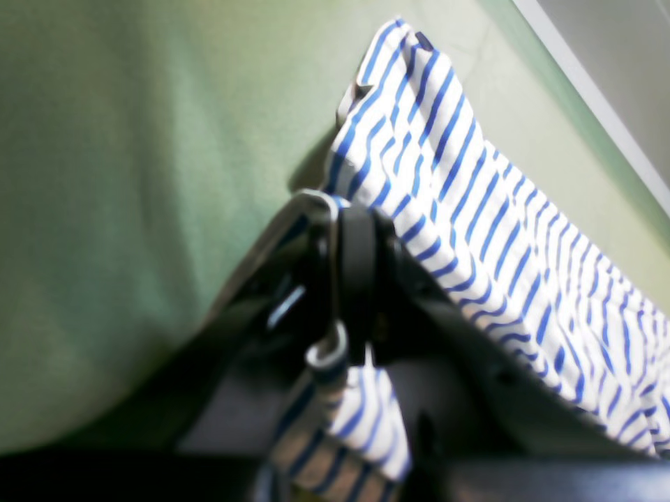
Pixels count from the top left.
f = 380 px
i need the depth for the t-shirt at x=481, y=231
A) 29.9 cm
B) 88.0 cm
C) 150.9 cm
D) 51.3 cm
A) 29.9 cm
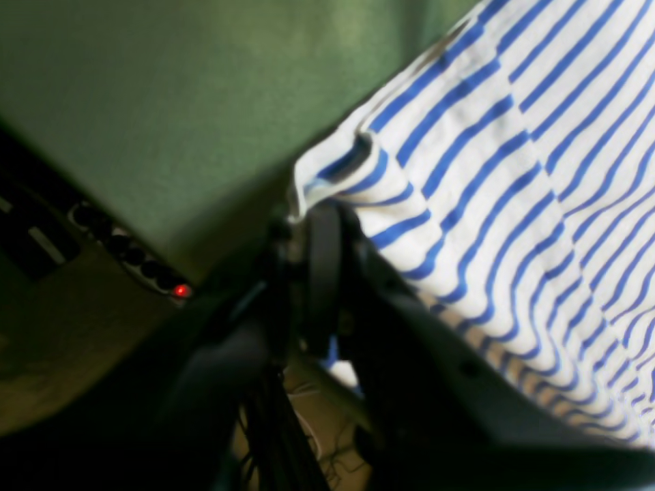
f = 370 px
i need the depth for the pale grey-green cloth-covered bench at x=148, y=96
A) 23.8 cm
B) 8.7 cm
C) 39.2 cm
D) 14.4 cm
D) 14.4 cm
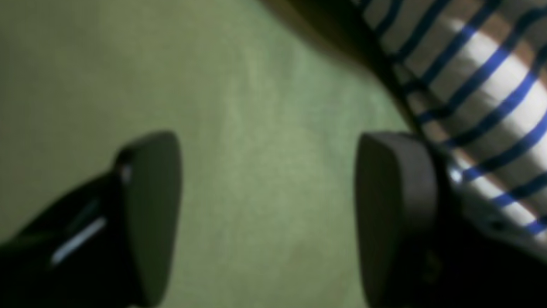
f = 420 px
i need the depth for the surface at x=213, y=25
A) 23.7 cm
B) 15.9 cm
A) 23.7 cm
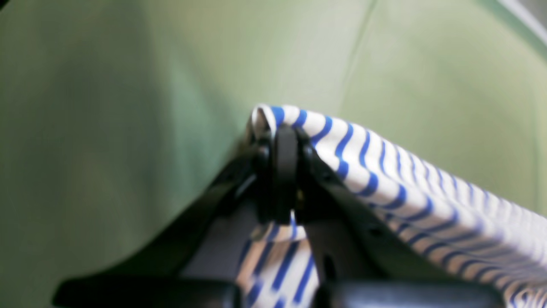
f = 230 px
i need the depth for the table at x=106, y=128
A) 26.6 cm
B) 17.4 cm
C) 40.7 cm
B) 17.4 cm
